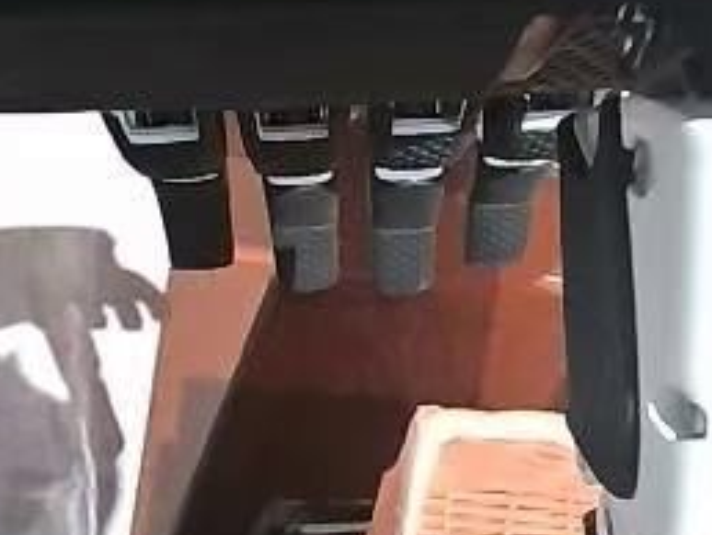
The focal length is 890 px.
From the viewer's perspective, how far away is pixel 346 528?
0.320 meters

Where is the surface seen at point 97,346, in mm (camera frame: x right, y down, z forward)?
(-168, 52, 579)

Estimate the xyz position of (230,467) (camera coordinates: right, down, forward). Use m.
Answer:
(-0.061, 0.098, 0.426)

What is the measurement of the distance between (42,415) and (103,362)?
5.0 cm

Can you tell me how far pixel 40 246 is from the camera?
1.880ft

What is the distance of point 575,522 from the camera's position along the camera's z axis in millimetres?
335

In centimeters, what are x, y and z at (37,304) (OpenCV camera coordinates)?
(-20.2, 2.5, 56.6)

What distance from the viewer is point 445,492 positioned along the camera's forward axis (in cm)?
31.3

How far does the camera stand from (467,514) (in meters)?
0.320

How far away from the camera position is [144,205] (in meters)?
0.609

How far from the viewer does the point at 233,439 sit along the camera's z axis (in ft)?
1.386

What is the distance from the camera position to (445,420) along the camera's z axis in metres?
0.253

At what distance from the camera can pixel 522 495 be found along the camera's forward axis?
32.7 centimetres

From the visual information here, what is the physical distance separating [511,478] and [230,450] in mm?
161
